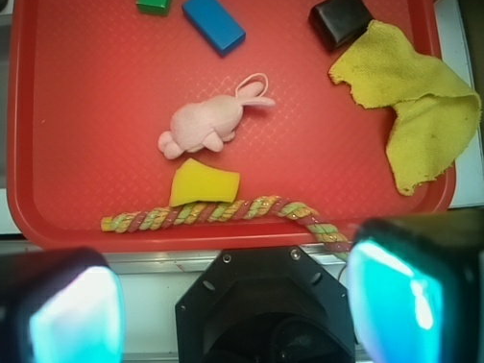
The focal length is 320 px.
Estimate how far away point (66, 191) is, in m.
0.28
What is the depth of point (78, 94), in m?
0.29
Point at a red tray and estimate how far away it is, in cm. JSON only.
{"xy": [71, 111], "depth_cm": 29.1}
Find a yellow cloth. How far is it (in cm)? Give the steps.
Pixel: (417, 103)
Edge pixels: (343, 54), (455, 159)
Apparent size = √((455 - 343)² + (159 - 54)²) = 154 px
Actual size ≈ 14.1 cm
Depth = focal length × actual size / apparent size = 320 × 14.1 / 154 = 29.3 cm
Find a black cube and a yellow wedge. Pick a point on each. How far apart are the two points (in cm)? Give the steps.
Black cube: at (340, 16), depth ≈ 28.0 cm
Yellow wedge: at (203, 183), depth ≈ 26.4 cm
Offset in the image plane ≈ 19.1 cm
Depth offset = 28.0 - 26.4 = 1.6 cm
Straight-line distance = √(offset in the image plane² + depth offset²) = √(19.1² + 1.6²) = 19.2 cm
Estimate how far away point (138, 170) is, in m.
0.29
